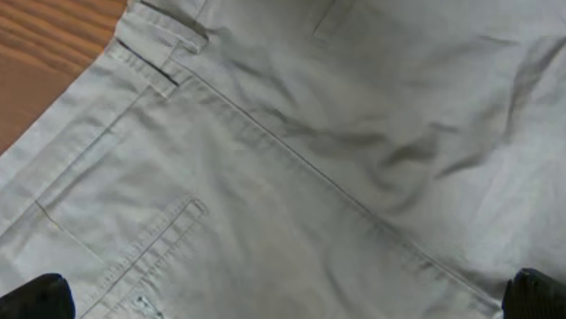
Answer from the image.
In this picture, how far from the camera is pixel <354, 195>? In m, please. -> 0.32
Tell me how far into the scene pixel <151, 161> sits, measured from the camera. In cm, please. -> 30
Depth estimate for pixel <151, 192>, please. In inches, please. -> 12
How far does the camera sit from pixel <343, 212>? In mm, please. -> 316
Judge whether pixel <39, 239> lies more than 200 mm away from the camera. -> yes
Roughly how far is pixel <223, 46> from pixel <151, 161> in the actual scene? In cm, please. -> 9
